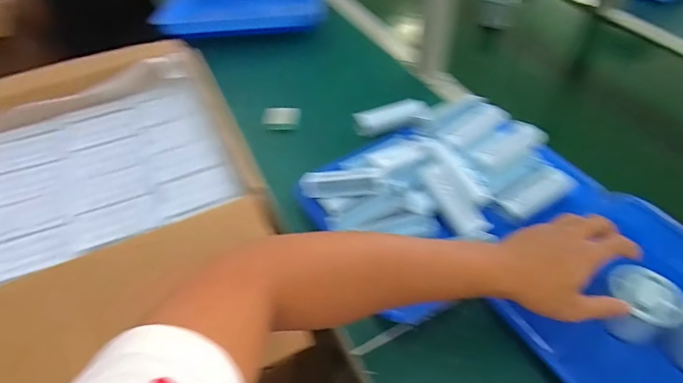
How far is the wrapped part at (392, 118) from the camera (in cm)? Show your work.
Edges: (355, 128), (430, 108)
Real size ≈ 12.2 cm
Size in the image = √((430 - 355)² + (128 - 108)²) = 78 px
Focal length ≈ 440 px
Distance from the camera = focal length · real size / size in the image = 440 · 12.2 / 78 = 68.8 cm
